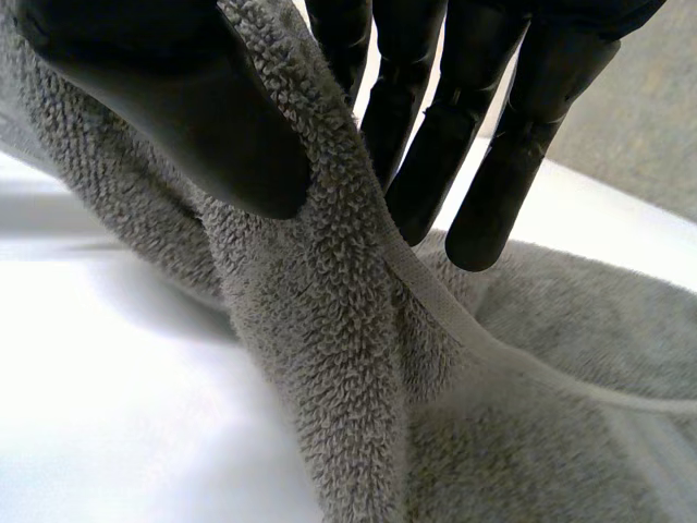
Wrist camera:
1. Along the viewing direction, how far away is pixel (x=606, y=121)? Tell me briefly.
Somewhere near 638 mm.
2. If you stretched a string from pixel (x=610, y=214) straight to pixel (x=585, y=168), how long would it be? Tell me briefly.
Best guess: 175 mm.
3. Any idea how far pixel (x=693, y=114) is from pixel (x=682, y=227)? Tell me briefly.
Somewhere around 146 mm.
4. Depth reading at pixel (x=682, y=227)? Tell me briefly.
Approximately 518 mm.
5. What's the depth to pixel (x=585, y=168)? Tell me briefly.
671 mm, roughly.
6. I'm trying to tell which is farther from the camera, pixel (x=693, y=114) or pixel (x=526, y=222). Tell me briefly.
Pixel (x=693, y=114) is further.
7. If I drew a straight line from pixel (x=644, y=55) to pixel (x=606, y=121), how long would it be? Tell me briefly.
approx 94 mm
